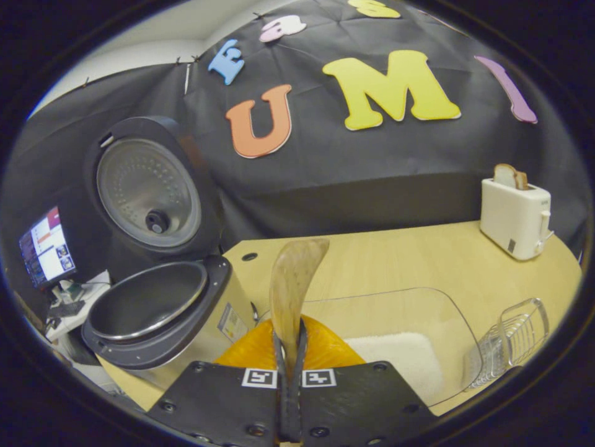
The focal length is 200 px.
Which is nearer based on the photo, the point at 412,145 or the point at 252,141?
the point at 412,145

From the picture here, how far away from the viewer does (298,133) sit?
65.7 centimetres

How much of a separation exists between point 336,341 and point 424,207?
1.921ft

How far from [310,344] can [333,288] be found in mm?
313

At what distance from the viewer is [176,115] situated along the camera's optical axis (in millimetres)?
879

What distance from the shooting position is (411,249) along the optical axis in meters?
0.46

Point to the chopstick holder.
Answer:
(516,338)

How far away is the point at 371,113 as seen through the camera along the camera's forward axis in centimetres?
49.9

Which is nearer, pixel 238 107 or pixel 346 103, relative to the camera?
pixel 346 103

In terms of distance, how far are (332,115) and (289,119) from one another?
168 mm

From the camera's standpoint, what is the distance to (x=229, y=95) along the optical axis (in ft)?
2.46

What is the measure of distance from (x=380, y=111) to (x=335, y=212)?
0.41 meters

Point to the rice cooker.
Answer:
(166, 316)

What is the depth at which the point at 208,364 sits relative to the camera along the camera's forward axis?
0.203 ft

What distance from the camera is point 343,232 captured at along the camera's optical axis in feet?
2.36

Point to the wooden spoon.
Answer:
(293, 279)

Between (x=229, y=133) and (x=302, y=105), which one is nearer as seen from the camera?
(x=302, y=105)

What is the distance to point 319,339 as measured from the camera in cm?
9.9

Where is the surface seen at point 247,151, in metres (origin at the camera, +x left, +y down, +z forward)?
(0.205, -0.352, 0.800)

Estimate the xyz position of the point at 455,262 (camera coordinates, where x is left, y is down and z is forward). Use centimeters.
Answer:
(-35.6, 8.5, 34.5)
